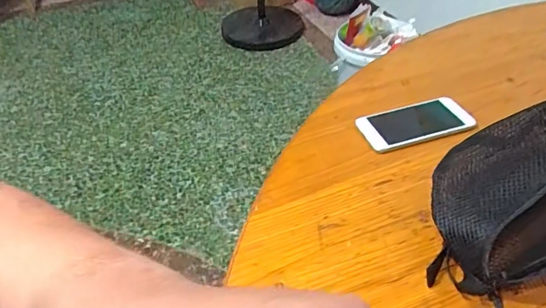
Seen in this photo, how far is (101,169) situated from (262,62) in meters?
0.877

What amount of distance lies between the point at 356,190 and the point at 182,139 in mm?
1338

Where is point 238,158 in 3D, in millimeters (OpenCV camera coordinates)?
(-126, 16, 1656)

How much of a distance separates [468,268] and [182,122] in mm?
1577

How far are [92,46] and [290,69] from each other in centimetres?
103.0

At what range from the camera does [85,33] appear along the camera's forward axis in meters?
2.510

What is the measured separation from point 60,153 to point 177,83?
577 millimetres

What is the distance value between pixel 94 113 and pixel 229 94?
566 millimetres

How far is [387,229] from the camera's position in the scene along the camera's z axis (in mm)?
450

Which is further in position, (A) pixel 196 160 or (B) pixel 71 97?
(B) pixel 71 97

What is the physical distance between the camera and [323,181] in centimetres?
49.9

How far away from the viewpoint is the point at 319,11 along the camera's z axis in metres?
2.312

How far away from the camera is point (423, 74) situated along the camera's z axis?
62.6cm

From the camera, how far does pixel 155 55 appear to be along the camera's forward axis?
2215mm

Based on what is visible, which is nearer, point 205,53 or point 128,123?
point 128,123

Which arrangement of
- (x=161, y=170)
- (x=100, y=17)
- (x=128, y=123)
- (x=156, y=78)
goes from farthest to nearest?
(x=100, y=17), (x=156, y=78), (x=128, y=123), (x=161, y=170)

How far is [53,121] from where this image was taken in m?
1.858

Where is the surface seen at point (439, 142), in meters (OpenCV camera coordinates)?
(0.193, -0.013, 0.534)

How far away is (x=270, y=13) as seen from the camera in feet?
7.693

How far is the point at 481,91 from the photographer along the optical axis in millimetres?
600

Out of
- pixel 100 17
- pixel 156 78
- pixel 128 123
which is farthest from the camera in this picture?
pixel 100 17

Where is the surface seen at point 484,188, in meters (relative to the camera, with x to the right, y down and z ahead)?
(0.185, 0.030, 0.402)

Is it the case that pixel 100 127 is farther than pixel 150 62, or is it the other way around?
pixel 150 62
